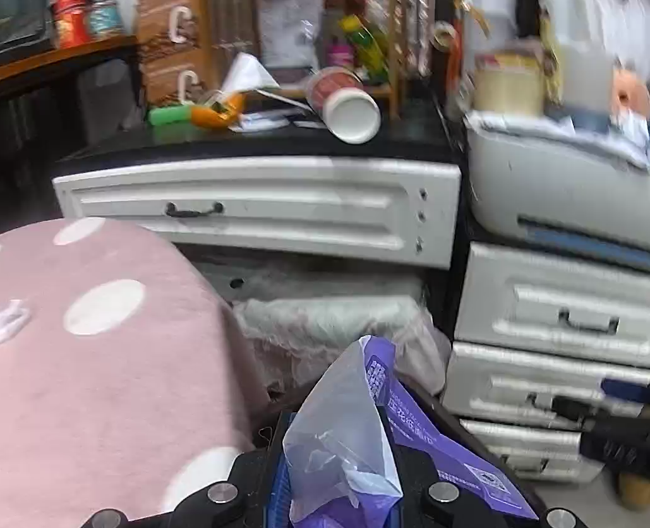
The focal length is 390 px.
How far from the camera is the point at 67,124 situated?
1.045 m

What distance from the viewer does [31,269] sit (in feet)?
1.093

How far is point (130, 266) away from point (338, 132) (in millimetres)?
280

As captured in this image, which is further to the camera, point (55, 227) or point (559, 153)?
point (55, 227)

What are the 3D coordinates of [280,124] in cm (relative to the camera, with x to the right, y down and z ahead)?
(-7.0, -22.1, 58.0)

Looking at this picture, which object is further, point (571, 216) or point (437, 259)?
point (437, 259)

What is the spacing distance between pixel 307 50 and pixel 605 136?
0.499m

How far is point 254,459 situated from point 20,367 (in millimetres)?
235

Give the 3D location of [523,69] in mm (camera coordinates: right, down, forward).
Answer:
(256, -269, 422)

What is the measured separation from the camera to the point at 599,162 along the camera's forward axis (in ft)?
1.167

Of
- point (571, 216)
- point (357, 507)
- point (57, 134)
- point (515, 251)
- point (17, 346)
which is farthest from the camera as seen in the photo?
point (57, 134)

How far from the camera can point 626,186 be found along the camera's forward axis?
354 millimetres

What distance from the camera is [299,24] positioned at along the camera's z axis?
0.609m

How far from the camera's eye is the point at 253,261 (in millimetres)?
818

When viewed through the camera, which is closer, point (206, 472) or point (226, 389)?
point (206, 472)

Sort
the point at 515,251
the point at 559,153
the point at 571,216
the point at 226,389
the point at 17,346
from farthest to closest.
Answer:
the point at 515,251 > the point at 571,216 > the point at 559,153 > the point at 17,346 > the point at 226,389

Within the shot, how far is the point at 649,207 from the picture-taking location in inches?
13.93

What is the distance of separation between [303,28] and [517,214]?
483 millimetres

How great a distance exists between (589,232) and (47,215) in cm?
159.7

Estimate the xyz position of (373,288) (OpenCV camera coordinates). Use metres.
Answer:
(0.081, 0.041, 0.642)

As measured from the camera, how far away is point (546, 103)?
17.45 inches

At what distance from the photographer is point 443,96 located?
2.302ft

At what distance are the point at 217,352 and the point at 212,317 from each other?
3.5 cm
